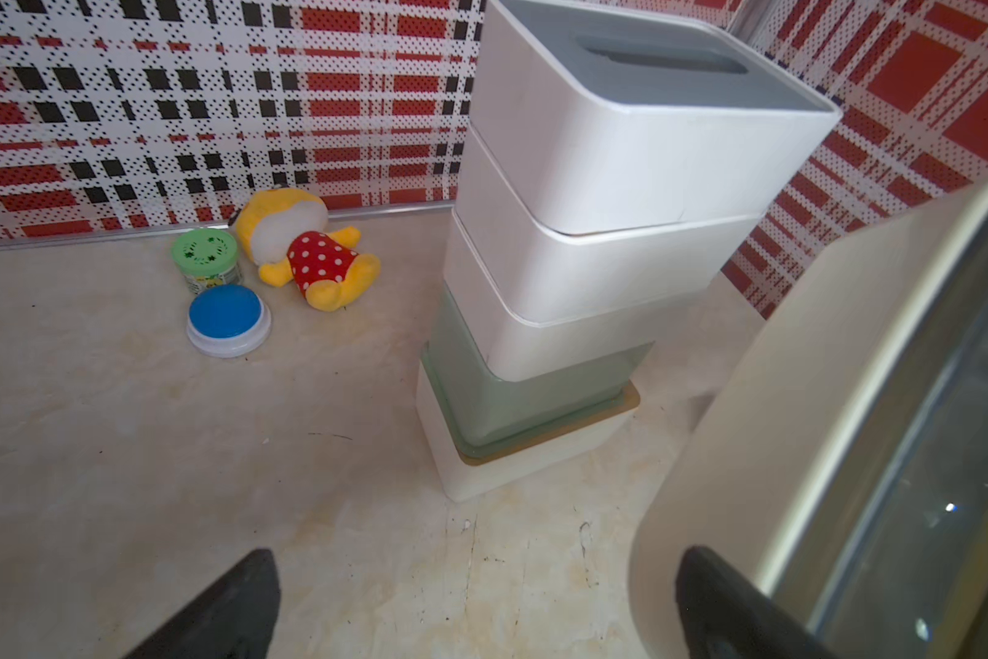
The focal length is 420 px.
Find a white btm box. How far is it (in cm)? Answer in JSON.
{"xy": [637, 122], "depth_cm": 17.0}
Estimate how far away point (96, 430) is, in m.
0.407
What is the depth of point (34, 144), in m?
0.472
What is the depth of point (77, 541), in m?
0.355
